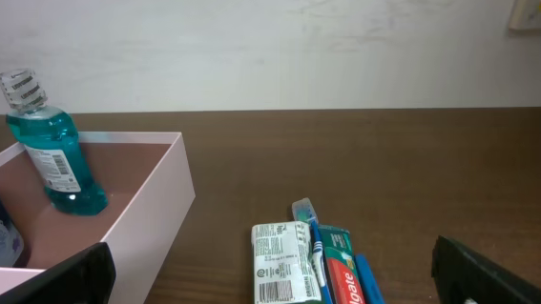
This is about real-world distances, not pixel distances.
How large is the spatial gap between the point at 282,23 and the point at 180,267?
43.3 cm

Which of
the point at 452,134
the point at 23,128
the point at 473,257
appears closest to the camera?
the point at 473,257

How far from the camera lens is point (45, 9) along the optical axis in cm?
56.4

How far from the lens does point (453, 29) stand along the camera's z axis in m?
0.528

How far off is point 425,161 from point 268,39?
0.334m

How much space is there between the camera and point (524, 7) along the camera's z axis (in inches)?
19.25

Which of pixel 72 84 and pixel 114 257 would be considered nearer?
pixel 114 257

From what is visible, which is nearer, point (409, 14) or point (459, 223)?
point (459, 223)

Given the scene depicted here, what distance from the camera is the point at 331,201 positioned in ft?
1.251

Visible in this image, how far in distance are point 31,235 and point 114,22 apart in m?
0.407

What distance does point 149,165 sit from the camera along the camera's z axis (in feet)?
1.238

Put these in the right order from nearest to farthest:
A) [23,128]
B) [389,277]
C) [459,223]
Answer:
[389,277], [23,128], [459,223]

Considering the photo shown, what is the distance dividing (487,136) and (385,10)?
10.39 inches

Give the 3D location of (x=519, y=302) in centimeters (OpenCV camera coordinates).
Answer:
(4.8, 2.9, 6.1)

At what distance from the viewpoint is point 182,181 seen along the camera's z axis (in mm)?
355

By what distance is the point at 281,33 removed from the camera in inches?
21.81

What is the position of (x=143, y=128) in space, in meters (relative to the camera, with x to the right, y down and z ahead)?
(-0.244, -0.046, 0.586)

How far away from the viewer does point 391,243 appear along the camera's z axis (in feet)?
1.053

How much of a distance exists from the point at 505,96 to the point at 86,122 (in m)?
0.822

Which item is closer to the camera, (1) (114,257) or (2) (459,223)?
(1) (114,257)

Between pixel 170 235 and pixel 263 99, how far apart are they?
368 millimetres

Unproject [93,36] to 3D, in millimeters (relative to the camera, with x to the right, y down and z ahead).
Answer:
(-346, -225, 584)

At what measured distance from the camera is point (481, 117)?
562 millimetres
